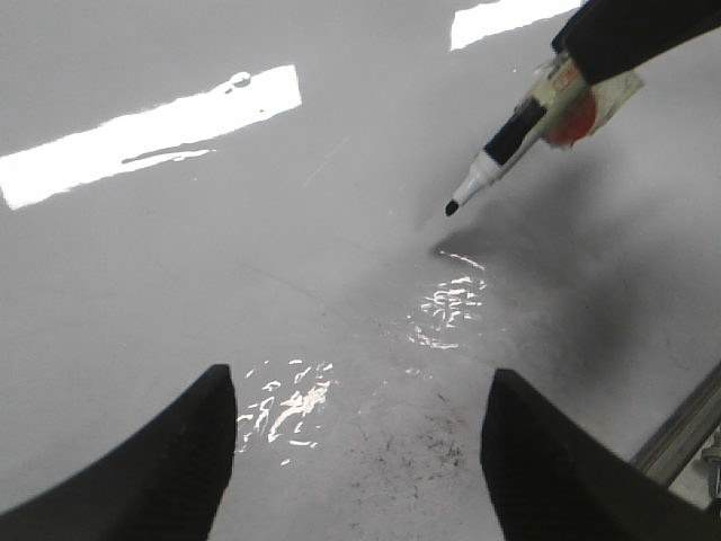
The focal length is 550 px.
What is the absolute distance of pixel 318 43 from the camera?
278 mm

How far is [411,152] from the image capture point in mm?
279

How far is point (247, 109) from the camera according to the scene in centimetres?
24.9

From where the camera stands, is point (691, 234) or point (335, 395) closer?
point (335, 395)

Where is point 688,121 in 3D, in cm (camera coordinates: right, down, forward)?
(22.8, -8.8, 39.1)

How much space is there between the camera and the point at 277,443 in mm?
208

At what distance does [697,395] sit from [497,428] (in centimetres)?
25.6

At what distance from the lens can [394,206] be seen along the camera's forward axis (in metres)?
0.265

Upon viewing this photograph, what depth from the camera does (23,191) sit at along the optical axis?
202 millimetres

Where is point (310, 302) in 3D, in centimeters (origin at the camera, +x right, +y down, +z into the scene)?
(-2.1, 2.3, 23.2)

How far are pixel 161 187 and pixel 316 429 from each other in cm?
11.3

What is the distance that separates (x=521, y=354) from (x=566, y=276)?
56 mm

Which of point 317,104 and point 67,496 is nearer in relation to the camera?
point 67,496

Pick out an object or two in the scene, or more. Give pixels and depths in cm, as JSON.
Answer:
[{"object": "whiteboard", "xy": [227, 283], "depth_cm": 22.0}]

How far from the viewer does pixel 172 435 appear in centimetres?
8.3

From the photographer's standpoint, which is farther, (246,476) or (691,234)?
(691,234)

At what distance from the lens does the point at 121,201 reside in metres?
0.215

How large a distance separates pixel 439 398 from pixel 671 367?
0.482 ft
